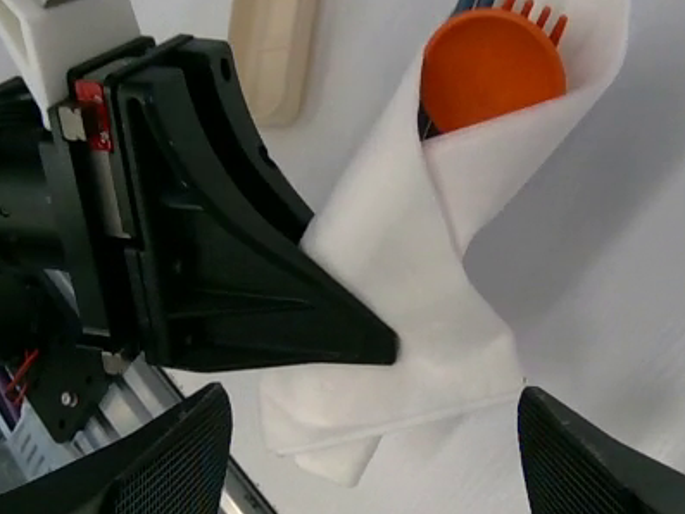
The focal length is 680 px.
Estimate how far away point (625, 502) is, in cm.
8.5
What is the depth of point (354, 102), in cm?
36.6
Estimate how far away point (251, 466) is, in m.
0.38
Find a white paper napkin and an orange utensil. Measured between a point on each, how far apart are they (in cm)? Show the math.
White paper napkin: at (408, 207), depth ≈ 20.0 cm
Orange utensil: at (492, 62), depth ≈ 18.3 cm
Gap across the image ≈ 4.3 cm
Depth gap = 20.0 − 18.3 = 1.7 cm
Straight-line distance = √(gap across the image² + depth gap²) = √(4.3² + 1.7²) = 4.6 cm
